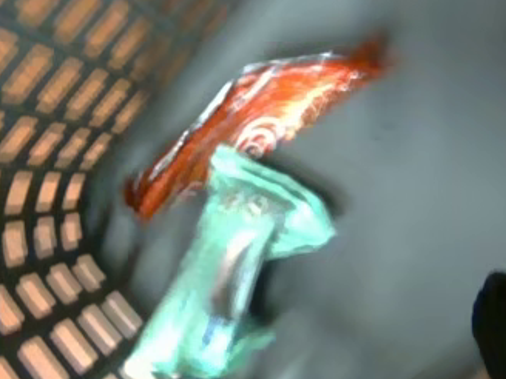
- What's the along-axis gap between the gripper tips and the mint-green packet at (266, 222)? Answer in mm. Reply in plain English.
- The mint-green packet at (266, 222) lies ahead of the gripper tips, along the gripper axis, by 142 mm.
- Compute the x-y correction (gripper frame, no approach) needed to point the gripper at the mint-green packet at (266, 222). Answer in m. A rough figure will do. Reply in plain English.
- The alignment correction needed for the mint-green packet at (266, 222) in gripper coordinates is 0.02 m to the right and 0.09 m down.
